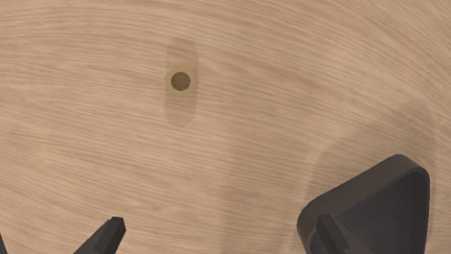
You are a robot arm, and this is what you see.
Input: In the wrist camera, up or down from the end effector centerline, how far is the tray at pixel (373, 223)?
(A) 4.6 inches up
(B) 4.6 inches down
Output: B
Input: Is the nut at pixel (170, 80) still farther away than 3.5 inches along the line the tool tip is pointing?
(A) No
(B) Yes
Output: B
Input: Say the move that gets the fingers lined up with the nut at pixel (170, 80).
(A) 1.7 inches right, then 2.4 inches up
(B) 1.7 inches left, then 2.4 inches up
(C) 1.7 inches right, then 2.4 inches down
(D) 1.7 inches left, then 2.4 inches down
Output: B
Input: distance from camera to the tray at pixel (373, 223)?
(A) 11.0 inches
(B) 3.4 inches
(C) 6.2 inches
Output: A
Input: Forward gap along the tool axis between gripper tips and the surface at (326, 186)?
(A) 12.0 inches
(B) 18.2 inches
(C) 7.9 inches
(D) 5.2 inches
Output: D
